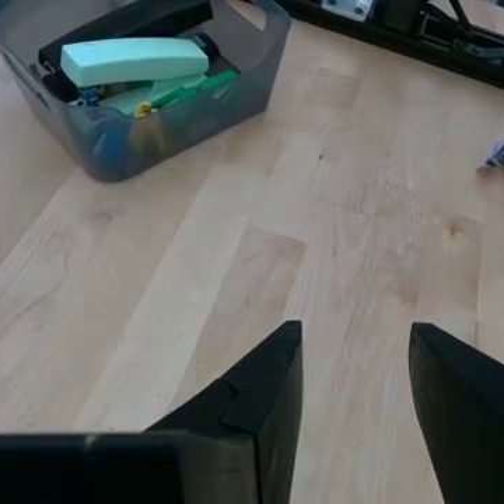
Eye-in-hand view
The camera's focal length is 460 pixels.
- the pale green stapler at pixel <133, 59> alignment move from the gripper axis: Left by 5.7 inches, up by 3.1 inches.
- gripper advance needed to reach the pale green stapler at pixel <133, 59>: 10.8 inches.
